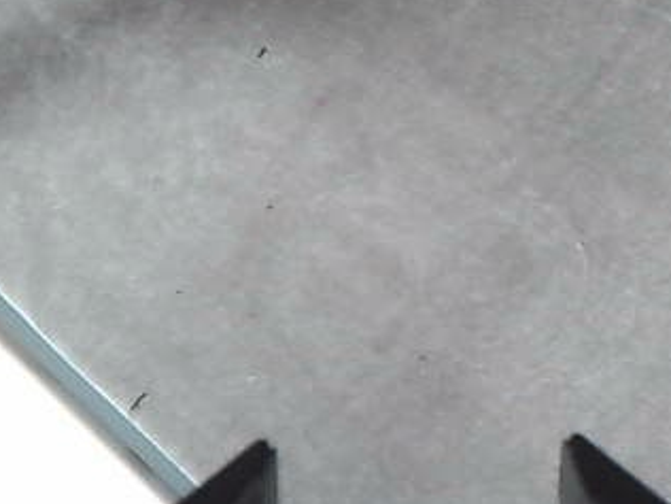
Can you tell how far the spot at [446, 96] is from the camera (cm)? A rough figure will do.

37

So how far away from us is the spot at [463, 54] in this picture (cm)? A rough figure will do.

38

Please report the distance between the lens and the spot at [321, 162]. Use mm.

385

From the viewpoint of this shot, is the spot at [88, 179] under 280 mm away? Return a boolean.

False

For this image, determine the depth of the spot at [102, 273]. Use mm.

411

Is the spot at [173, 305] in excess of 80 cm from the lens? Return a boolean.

False

